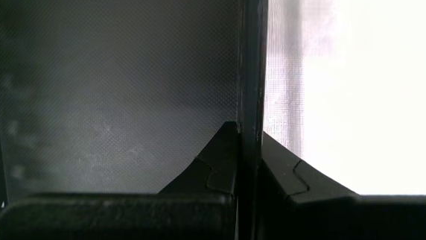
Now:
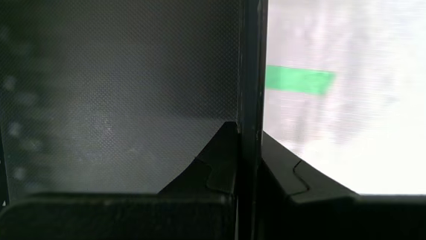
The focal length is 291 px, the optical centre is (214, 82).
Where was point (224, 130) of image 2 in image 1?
on the gripper
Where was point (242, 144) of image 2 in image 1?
on the gripper
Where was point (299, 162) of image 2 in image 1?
on the gripper
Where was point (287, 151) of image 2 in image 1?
on the gripper
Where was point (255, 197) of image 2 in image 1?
on the gripper
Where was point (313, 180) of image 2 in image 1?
on the gripper
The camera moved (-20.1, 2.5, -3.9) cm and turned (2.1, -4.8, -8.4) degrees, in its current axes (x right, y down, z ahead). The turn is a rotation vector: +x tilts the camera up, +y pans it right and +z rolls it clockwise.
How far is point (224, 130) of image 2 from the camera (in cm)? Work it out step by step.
Match in image 1: it moves with the camera, so can't triangulate
Estimated depth: about 9.7 cm
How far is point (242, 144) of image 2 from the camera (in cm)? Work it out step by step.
Match in image 1: it moves with the camera, so can't triangulate
Estimated depth: about 8.4 cm
